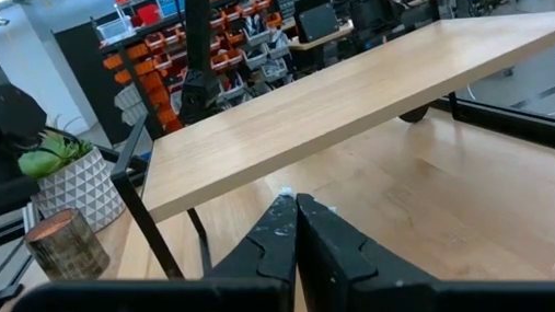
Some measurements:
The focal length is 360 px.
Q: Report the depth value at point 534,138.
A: 42.5 cm.
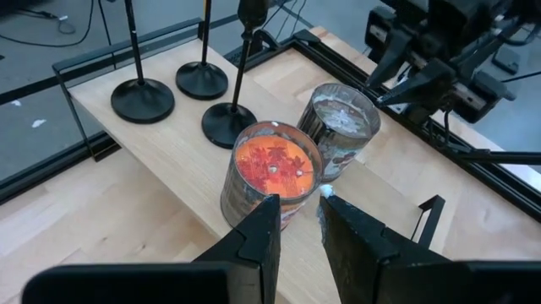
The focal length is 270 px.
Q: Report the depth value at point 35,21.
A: 169.6 cm.
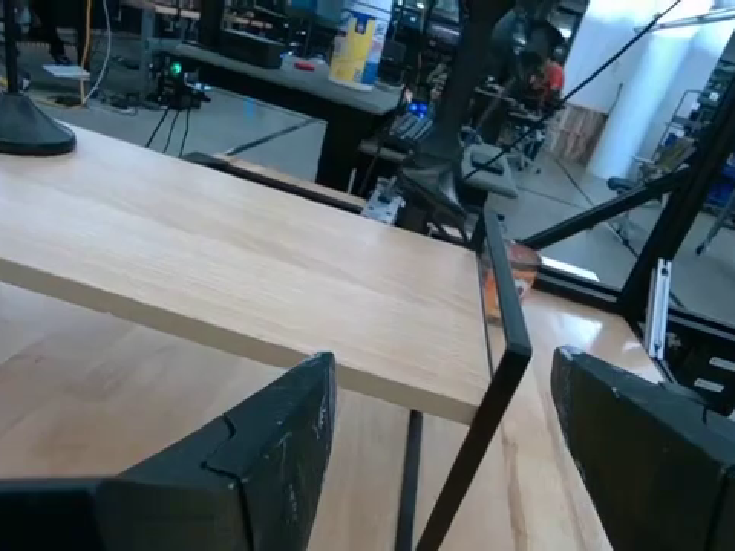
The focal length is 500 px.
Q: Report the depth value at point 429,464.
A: 37.2 cm.
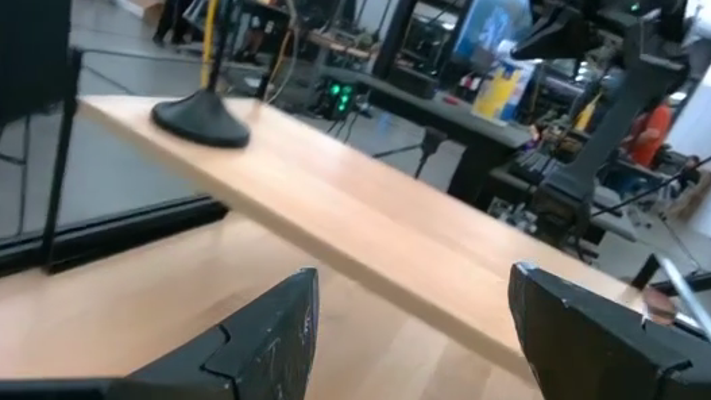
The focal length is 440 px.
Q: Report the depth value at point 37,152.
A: 219.7 cm.
